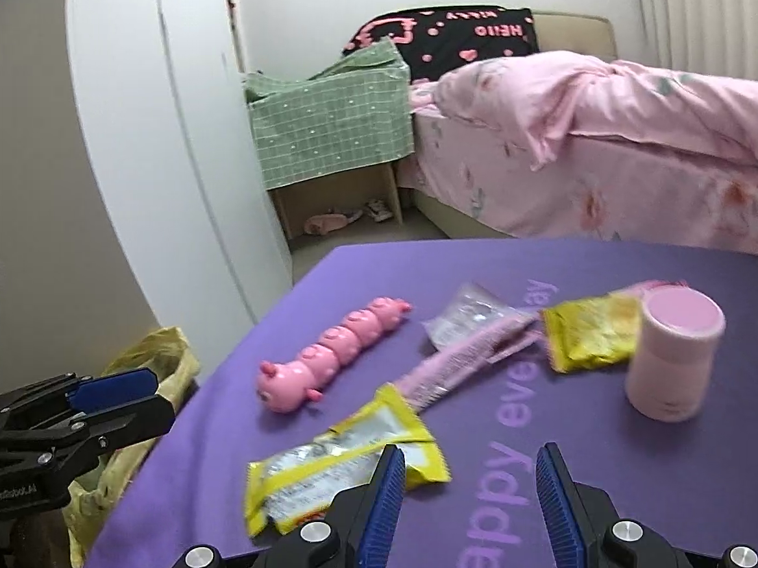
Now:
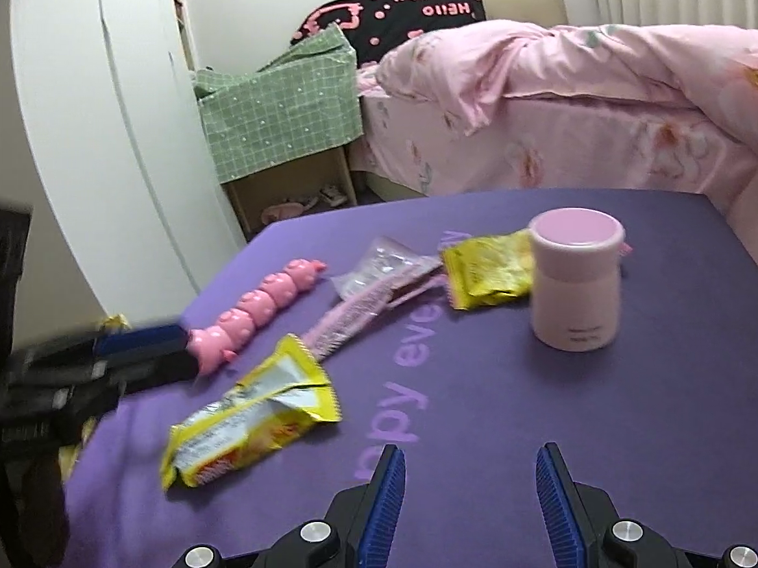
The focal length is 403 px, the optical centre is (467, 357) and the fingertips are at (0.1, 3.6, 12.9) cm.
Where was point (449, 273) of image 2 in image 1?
[548, 333]
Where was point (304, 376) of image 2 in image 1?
[403, 428]
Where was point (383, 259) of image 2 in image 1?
[472, 306]
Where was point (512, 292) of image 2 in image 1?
[607, 358]
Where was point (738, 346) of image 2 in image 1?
out of view
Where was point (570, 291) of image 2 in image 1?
[672, 369]
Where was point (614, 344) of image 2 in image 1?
[700, 416]
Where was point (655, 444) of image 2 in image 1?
[734, 511]
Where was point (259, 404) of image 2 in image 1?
[363, 458]
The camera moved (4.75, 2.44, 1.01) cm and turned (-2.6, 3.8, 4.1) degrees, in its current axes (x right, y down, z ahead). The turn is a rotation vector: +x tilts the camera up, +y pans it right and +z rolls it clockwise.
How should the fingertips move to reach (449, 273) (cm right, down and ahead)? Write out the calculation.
In image 1: (548, 333)
Lens distortion: small
Without the rotation = (548, 333) rotated by (2.6, -3.8, -4.1) degrees = (518, 310)
Parallax in x = 518 - 449 = 69 px
Pixels from centre = 518 - 467 = 51 px
Depth = (focal length * move right - pixels from centre * move ahead) / parallax = (403 * 4.75 - 51 * 1.01) / 69 = (1914.25 - 51.51) / 69 = 1862.74 / 69 = 27.0 cm
Right of the camera = (x - centre x) * depth / focal length = (449 - 467) * 27.0 / 403 = -1.2 cm
Down from the camera = (y - centre y) * depth / focal length = (273 - 357) * 27.0 / 403 = -5.6 cm
From the fingertips = (right, down, depth) - fingertips = (-1.2, -5.6, 27.0) - (0.1, 3.6, 12.9) = (-1.3, -9.2, 14.1) cm
Between the fingers? no
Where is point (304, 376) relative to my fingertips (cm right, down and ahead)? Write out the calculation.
In image 1: (403, 428)
Lens distortion: too large to triangulate
Depth by eye: about 22.6 cm
Right of the camera: about -9.7 cm
Down from the camera: about 1.1 cm
From the fingertips = (right, down, depth) - fingertips = (-9.7, 1.1, 22.6) - (0.1, 3.6, 12.9) = (-9.8, -2.5, 9.7) cm
Between the fingers? no
